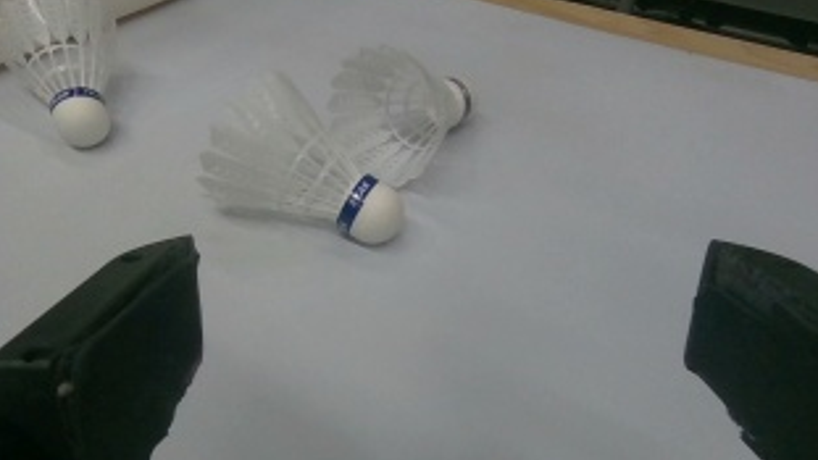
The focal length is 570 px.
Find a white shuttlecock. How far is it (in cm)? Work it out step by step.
Location: (56, 27)
Endpoints: (31, 88), (115, 24)
Span in pixels = √((115 − 31)² + (88 − 24)²) = 106 px
Physical span ≈ 5.8 cm
Distance from the camera = focal length × physical span / span in pixels = 570 × 5.8 / 106 = 31.2 cm
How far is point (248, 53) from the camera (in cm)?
37.5
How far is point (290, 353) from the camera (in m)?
0.208
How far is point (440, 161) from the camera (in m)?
0.298
